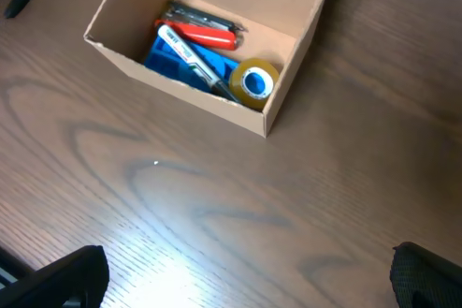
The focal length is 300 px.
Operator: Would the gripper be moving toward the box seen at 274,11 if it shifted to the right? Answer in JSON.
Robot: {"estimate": true}
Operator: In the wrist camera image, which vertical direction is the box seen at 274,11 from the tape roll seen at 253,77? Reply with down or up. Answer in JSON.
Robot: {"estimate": "up"}
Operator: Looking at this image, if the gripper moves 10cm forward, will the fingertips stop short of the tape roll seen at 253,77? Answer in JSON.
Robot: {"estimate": true}
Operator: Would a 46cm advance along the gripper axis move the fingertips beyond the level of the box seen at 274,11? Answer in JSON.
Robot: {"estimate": true}
